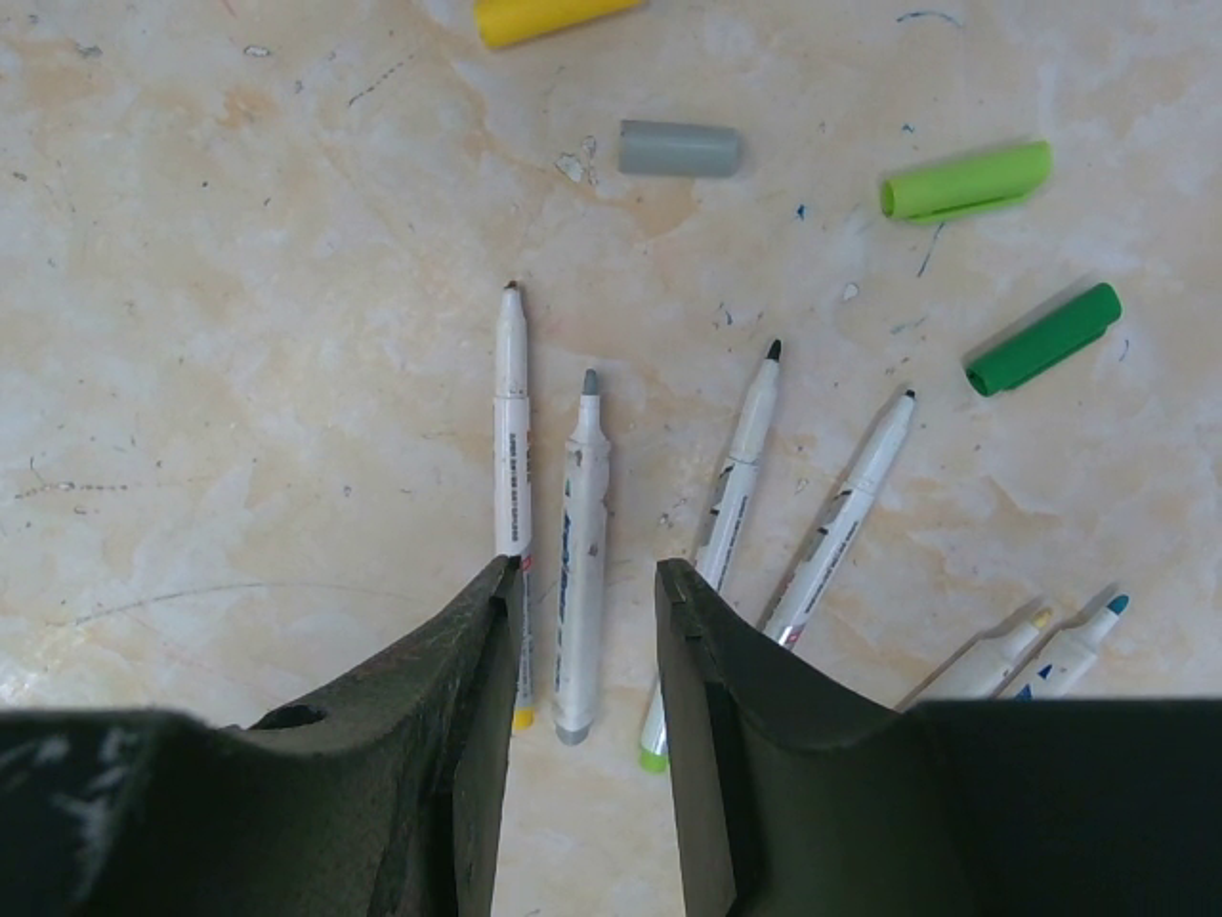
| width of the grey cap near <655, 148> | 1.2cm |
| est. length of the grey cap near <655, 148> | 3.0cm |
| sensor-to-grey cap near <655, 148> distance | 19.0cm |
